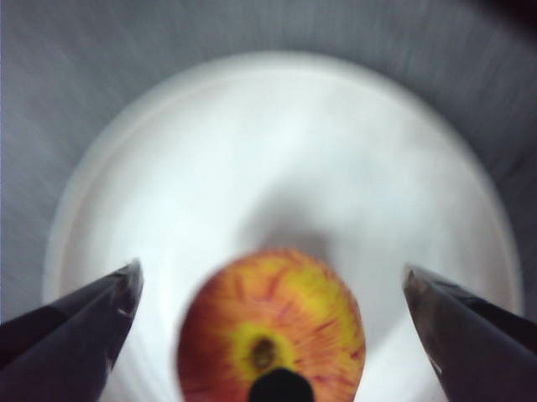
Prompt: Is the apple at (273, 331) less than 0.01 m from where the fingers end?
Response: No.

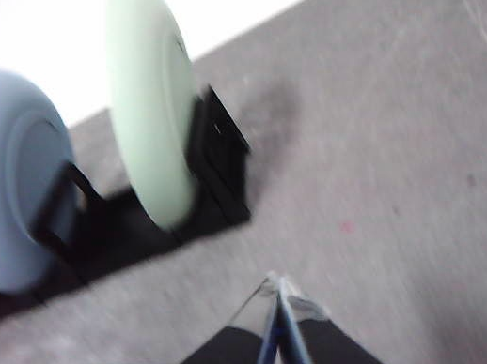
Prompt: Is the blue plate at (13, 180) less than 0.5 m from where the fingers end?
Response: Yes.

